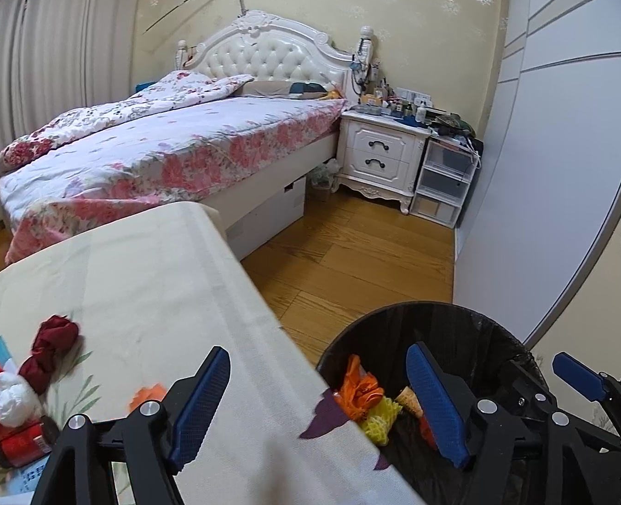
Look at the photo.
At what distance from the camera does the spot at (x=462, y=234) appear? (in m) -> 1.429
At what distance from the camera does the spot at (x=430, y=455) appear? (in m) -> 0.218
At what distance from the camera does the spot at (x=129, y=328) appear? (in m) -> 0.176
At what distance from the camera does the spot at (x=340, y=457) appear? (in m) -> 0.121
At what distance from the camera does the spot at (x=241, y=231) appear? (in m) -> 1.142
